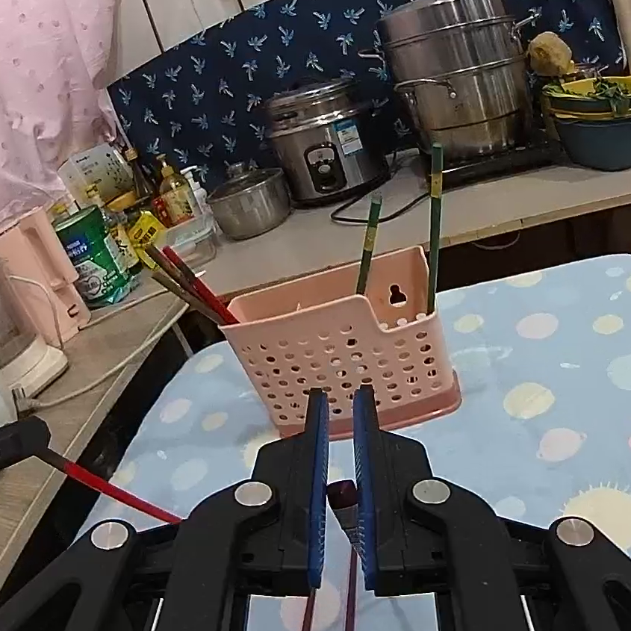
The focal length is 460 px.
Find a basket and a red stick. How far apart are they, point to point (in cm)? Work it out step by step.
Basket: at (303, 334), depth ≈ 38.5 cm
Red stick: at (199, 287), depth ≈ 38.1 cm
Offset in the image plane ≈ 9.7 cm
Depth offset = 38.5 - 38.1 = 0.4 cm
Straight-line distance = sqrt(offset in the image plane^2 + depth offset^2) = sqrt(9.7^2 + 0.4^2) = 9.7 cm
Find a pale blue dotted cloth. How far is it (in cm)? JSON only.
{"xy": [606, 408], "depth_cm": 34.1}
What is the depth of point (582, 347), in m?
0.417
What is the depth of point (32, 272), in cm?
69.0
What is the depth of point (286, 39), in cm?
109.2
